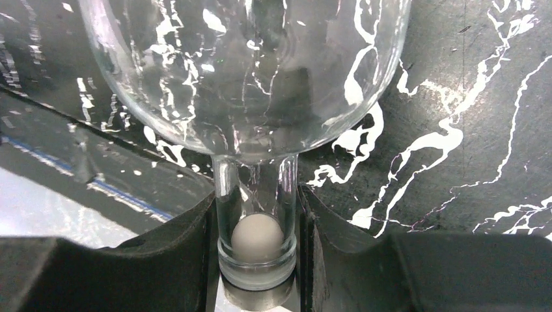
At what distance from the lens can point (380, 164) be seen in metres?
0.173

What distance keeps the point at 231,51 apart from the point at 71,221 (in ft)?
1.334

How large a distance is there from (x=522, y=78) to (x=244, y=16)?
13.1cm

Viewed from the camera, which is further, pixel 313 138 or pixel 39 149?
pixel 39 149

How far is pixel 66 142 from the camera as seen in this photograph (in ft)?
0.918

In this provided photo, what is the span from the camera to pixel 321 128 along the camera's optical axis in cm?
9.2

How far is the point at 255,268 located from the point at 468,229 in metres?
0.145

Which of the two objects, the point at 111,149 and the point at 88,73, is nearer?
the point at 88,73

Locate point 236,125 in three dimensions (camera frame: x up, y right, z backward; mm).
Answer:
(10, -12, -87)

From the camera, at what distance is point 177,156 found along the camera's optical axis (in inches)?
9.19

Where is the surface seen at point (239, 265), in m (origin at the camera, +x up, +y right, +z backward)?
(-0.041, -0.014, -0.108)

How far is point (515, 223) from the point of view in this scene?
0.536 feet

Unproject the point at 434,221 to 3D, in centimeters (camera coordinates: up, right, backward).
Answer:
(-4.0, 10.2, -18.1)

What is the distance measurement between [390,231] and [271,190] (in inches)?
5.00

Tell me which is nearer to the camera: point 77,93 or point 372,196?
point 372,196

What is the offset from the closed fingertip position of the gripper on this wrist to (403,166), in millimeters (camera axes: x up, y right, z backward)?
(13, 84, -19)

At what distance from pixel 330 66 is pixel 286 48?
0.047ft

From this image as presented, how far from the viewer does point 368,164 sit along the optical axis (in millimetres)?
176

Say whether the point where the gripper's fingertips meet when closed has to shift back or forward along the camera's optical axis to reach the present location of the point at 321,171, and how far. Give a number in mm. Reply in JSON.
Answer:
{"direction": "forward", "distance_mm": 42}

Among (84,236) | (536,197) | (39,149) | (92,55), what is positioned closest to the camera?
(536,197)

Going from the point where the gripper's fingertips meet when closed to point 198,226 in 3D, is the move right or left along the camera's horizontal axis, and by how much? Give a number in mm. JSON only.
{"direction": "left", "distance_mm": 17}

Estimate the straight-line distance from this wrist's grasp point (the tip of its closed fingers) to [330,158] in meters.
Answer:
0.058

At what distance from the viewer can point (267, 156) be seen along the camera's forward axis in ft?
0.310

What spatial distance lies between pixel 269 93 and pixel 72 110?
0.811 ft

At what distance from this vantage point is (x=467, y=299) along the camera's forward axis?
29mm

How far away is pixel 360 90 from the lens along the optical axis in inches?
3.49

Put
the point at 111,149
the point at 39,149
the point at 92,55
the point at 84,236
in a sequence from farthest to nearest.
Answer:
the point at 84,236 > the point at 39,149 > the point at 111,149 > the point at 92,55
